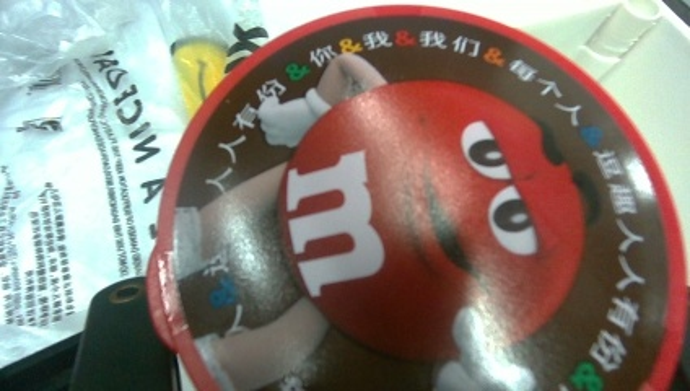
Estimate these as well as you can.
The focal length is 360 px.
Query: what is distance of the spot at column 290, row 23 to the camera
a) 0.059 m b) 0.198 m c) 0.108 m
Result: b
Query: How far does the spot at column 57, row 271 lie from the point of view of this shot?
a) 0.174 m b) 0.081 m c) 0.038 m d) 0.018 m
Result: a
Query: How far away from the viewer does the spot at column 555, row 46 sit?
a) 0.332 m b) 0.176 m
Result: b
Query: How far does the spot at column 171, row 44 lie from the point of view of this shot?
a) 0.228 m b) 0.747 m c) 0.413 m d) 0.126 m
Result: a
